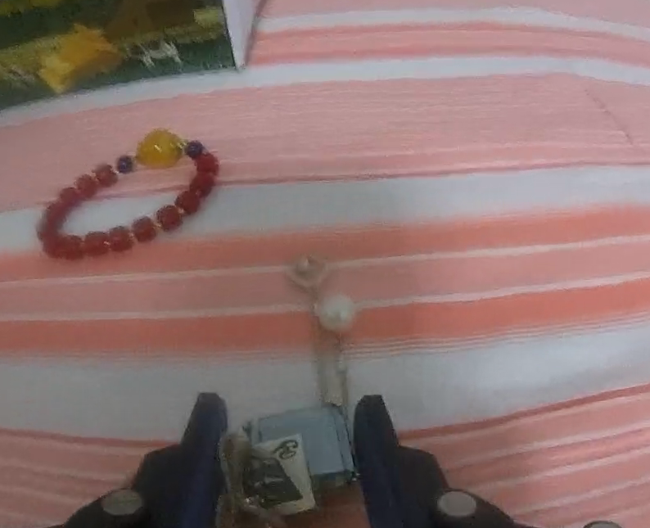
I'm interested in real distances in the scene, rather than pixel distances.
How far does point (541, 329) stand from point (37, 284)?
178mm

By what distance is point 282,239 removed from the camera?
0.580 feet

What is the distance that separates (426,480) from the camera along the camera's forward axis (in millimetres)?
86

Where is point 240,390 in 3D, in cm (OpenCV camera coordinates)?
(-2.4, 3.6, 13.8)

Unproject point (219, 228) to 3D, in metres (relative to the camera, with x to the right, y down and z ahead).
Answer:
(-0.039, -0.013, 0.182)

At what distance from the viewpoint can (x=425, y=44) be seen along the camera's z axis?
0.278m

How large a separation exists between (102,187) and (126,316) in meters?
0.074

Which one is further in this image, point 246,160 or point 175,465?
point 246,160

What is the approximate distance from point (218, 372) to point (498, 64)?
8.97 inches

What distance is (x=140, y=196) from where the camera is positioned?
197mm

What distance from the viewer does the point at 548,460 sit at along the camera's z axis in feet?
0.387

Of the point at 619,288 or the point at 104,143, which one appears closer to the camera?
the point at 619,288

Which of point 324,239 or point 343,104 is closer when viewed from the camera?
point 324,239

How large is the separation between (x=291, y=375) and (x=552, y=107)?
190mm

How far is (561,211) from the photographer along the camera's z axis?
0.179 m

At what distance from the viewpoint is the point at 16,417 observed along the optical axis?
0.132 m

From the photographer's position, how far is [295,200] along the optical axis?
18.9cm
